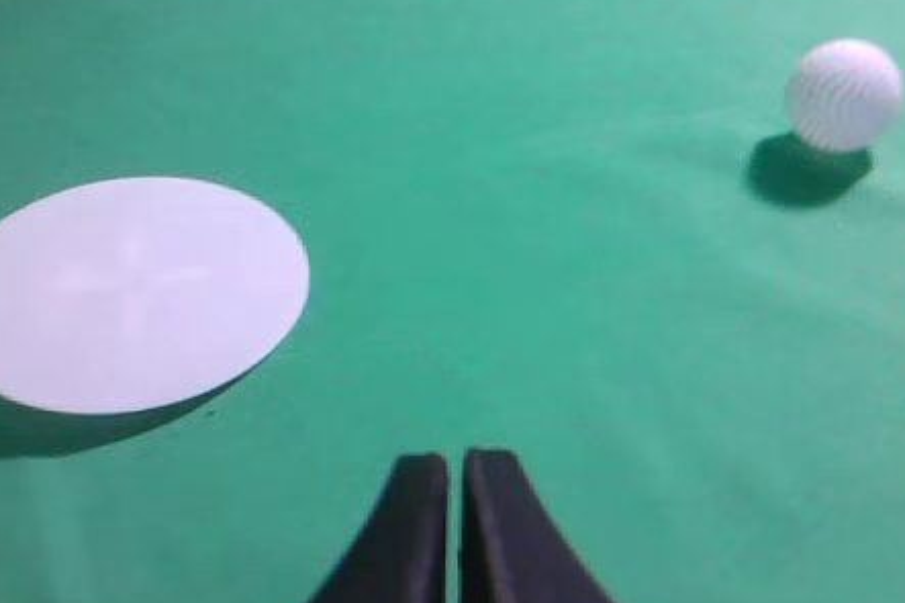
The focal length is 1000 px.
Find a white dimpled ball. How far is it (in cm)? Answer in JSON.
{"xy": [846, 84], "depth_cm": 35.2}
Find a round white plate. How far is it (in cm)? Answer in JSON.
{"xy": [117, 297], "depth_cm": 33.8}
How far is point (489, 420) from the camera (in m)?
0.293
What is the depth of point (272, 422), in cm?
29.9
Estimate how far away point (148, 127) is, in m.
0.435
